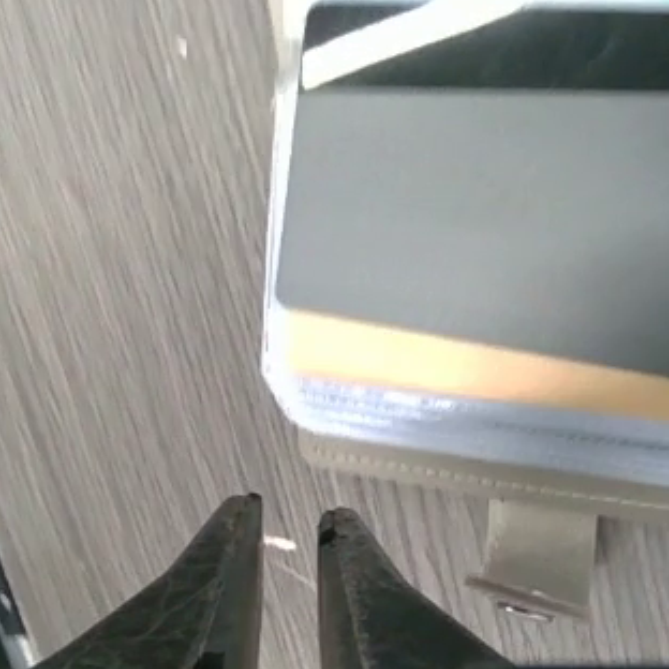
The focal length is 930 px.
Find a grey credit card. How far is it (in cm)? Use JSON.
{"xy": [565, 166], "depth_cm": 14.6}
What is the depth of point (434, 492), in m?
0.20
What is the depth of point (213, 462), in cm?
22.1
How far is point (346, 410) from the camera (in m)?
0.17
